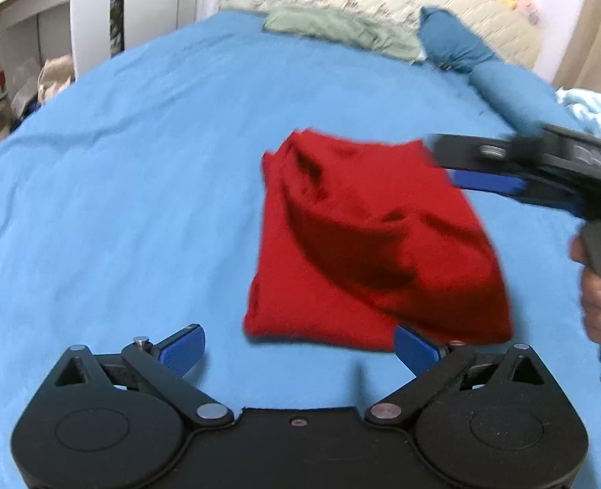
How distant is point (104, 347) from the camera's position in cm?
14.2

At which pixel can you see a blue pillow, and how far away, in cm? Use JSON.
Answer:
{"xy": [453, 44], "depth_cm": 101.6}

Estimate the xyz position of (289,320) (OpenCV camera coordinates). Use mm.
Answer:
(-7, 46, 175)

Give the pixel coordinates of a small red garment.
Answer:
[365,245]

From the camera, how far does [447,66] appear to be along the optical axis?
106.4 centimetres

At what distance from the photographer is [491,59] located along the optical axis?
1.014m

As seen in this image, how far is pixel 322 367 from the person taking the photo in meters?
0.164

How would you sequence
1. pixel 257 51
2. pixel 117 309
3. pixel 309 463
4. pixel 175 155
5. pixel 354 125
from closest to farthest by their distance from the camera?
pixel 309 463 < pixel 117 309 < pixel 175 155 < pixel 354 125 < pixel 257 51

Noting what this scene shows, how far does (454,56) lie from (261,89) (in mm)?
1184

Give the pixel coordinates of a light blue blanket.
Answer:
[590, 107]

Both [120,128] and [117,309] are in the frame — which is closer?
[117,309]

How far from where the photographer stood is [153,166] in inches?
10.21

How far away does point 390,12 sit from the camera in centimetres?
106.7

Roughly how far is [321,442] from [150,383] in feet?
0.164

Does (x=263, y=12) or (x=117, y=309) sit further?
(x=263, y=12)

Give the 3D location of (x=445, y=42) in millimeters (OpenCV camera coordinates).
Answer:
(682, -974, 1027)

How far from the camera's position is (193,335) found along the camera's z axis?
12.3cm

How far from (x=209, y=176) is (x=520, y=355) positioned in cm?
26.8

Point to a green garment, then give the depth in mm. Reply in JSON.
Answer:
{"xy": [334, 28], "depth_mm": 881}

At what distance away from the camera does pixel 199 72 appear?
45.4 centimetres

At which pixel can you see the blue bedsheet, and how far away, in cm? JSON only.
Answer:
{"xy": [125, 182], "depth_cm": 23.8}

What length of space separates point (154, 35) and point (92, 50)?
47.9cm
